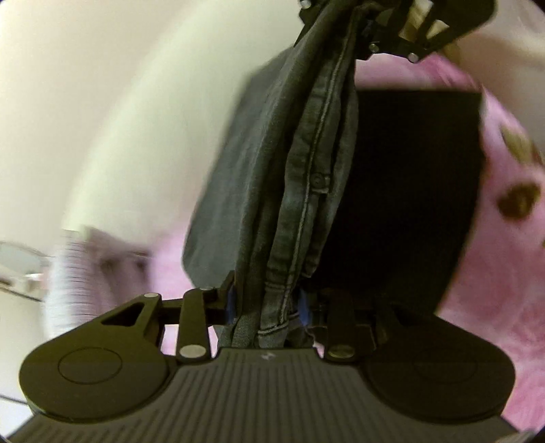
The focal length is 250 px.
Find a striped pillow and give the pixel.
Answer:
(72, 269)

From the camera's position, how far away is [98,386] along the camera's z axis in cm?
4.0

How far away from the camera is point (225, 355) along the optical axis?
0.200 ft

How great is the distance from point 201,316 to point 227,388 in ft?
0.122

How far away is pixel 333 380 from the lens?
50 millimetres

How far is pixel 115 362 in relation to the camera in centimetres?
4.9

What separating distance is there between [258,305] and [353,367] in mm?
70

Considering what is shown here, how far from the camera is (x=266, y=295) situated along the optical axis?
0.118m

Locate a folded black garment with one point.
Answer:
(408,191)

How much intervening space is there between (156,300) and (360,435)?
8.6cm

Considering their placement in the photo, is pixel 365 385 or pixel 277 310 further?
pixel 277 310

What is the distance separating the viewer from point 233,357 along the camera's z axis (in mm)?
60

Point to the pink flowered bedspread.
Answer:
(494, 272)

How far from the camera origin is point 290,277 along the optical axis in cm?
11.5

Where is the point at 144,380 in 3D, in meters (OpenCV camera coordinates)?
(-0.030, 0.036, 0.045)

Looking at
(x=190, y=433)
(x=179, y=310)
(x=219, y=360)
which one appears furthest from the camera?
(x=179, y=310)

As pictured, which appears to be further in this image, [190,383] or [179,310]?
[179,310]

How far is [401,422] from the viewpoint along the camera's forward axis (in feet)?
0.113

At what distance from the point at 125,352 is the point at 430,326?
90 millimetres

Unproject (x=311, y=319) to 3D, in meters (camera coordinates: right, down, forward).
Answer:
(0.017, 0.040, 0.102)
